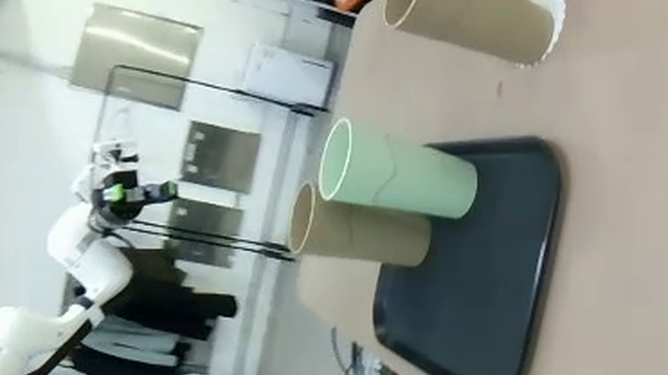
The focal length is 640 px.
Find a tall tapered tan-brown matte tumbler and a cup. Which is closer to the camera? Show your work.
Tall tapered tan-brown matte tumbler: pixel (440, 0), depth ≈ 55.2 cm
Cup: pixel (371, 168), depth ≈ 64.3 cm
Comparison: 55.2 < 64.3
Closer: tall tapered tan-brown matte tumbler
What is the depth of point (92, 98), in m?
4.09
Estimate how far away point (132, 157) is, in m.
1.10
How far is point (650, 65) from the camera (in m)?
0.49
